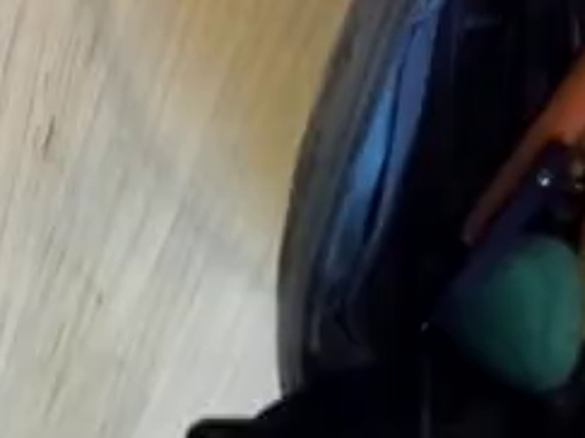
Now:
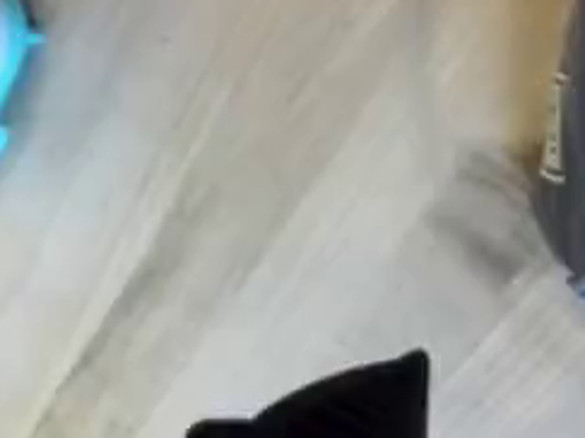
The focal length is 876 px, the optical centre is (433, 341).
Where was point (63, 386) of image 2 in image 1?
out of view
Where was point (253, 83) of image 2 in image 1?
[2, 379]
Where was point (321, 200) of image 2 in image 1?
out of view
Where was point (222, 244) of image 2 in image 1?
out of view
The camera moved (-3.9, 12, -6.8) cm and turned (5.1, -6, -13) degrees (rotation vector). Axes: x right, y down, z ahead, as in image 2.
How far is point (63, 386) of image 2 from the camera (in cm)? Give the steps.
Same point in image 1: out of view, so can't triangulate
Depth by eye ~ 45.8 cm
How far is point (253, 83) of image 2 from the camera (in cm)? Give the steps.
Same point in image 1: (2, 379)
Lens distortion: small
Without the rotation = (2, 379) rotated by (-5.1, 6, 13) degrees = (103, 369)
Parallax in y = 369 - 83 = 286 px
Pixels from centre = 369 - 341 = 28 px
Depth = (focal length * move down - pixels from centre * move ahead) / parallax = (876 * 12 - 28 * (-6.8)) / 286 = (10512 - (-190.4)) / 286 = 10702.4 / 286 = 37.4 cm
